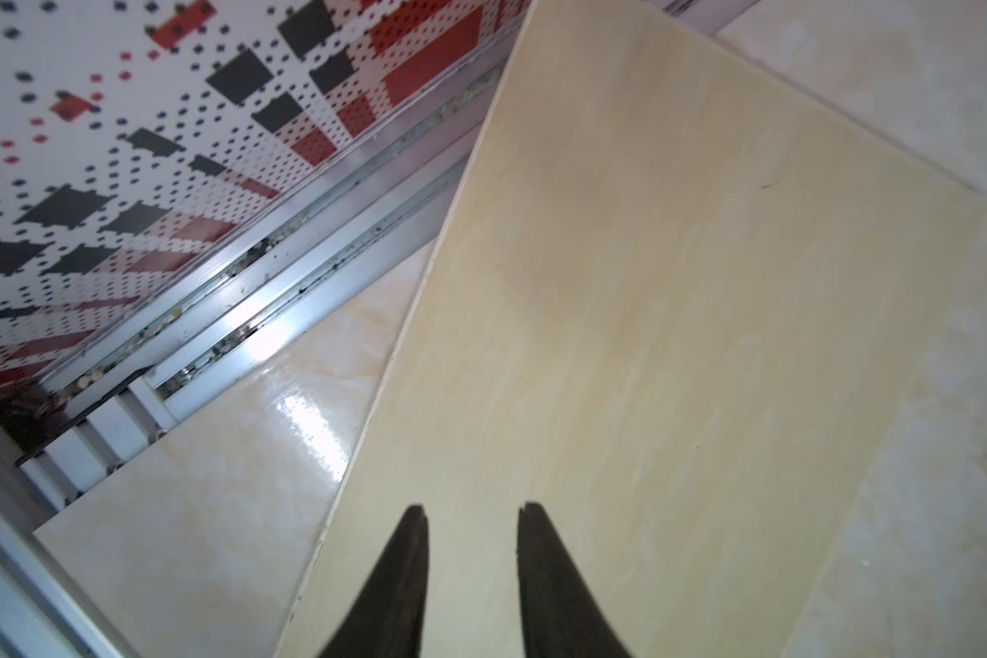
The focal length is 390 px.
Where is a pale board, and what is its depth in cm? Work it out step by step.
Position in the image: (697, 258)
Endpoints: (416, 304), (858, 485)
Size in the image = √((858 − 416)² + (485 − 304)²) = 478 px
True size ≈ 29.2 cm
Distance = focal length × true size ÷ size in the image = 390 × 29.2 ÷ 478 = 23.8 cm
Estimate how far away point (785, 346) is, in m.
0.233
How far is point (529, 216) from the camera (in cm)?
21.9
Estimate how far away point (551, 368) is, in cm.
22.6
